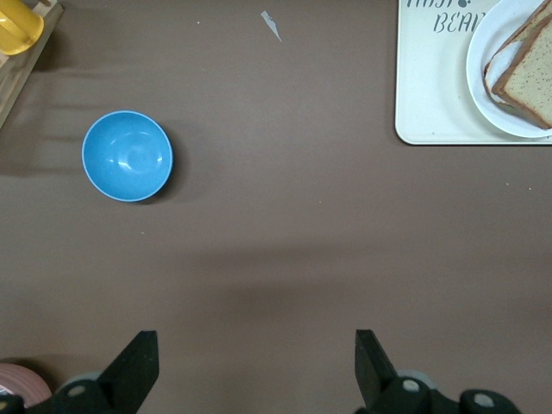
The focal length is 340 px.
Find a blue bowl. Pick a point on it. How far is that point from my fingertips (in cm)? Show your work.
Where the fingertips would meet: pixel (257, 337), depth: about 16.4 cm
Blue bowl: pixel (127, 151), depth: about 53.4 cm
Forward = object depth - fingertip depth = 53.4 - 16.4 = 37.0 cm
Right of the fingertips: about -23.3 cm
Down from the fingertips: about -15.8 cm
Straight-line distance = sqrt(forward^2 + right^2 + down^2) = sqrt(37.0^2 + (-23.3)^2 + (-15.8)^2) = 46.5 cm
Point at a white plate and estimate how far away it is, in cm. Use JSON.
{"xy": [509, 15], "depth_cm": 51.6}
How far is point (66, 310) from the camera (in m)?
0.576
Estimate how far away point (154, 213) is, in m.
0.559
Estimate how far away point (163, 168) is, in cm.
53.5
